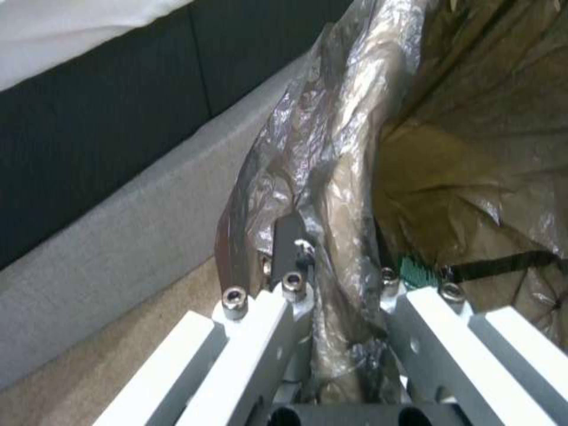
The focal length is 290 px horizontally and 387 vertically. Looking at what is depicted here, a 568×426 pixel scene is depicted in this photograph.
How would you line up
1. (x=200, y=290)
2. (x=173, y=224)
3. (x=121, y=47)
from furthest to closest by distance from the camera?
(x=200, y=290) → (x=173, y=224) → (x=121, y=47)

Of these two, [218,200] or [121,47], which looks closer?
[121,47]

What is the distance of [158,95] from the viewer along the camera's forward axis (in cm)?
35.2

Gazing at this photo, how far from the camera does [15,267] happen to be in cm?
32.0

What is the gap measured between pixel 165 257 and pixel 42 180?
190 millimetres

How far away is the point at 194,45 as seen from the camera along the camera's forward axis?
0.363 metres

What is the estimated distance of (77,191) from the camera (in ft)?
1.073

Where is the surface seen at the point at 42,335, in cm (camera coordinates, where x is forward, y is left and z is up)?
(39.4, 33.7, -12.4)

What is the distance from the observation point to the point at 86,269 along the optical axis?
1.241 ft

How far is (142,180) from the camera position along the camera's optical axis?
0.378 meters

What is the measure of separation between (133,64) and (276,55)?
0.773ft

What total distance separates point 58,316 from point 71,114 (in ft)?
0.757

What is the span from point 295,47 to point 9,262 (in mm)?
460

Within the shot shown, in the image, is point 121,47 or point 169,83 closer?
point 121,47

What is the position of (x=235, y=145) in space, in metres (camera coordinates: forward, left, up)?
(0.447, 0.075, 0.083)

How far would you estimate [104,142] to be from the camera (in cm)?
32.6

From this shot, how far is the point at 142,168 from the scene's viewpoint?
378 mm
